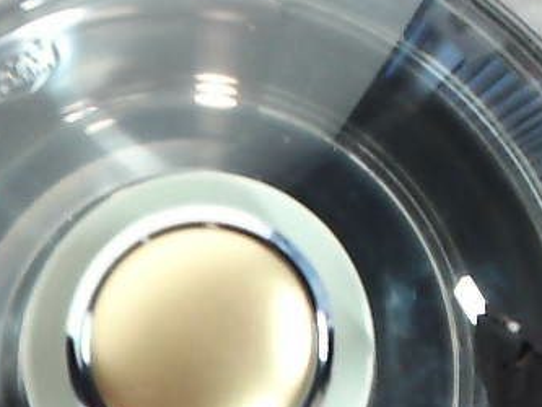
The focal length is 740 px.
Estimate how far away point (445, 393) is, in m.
0.260
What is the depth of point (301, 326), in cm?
13.1
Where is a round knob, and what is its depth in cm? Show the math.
Pixel: (204, 332)
Opposite edges: (90, 345), (316, 345)
Span in pixels = 316 - 90 = 226 px
Real span ≈ 4.0 cm
Distance from the camera = focal length * real span / span in pixels = 740 * 4.0 / 226 = 13.1 cm
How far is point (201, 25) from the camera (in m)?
0.225
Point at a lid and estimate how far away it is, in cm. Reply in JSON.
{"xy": [121, 77], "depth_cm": 23.3}
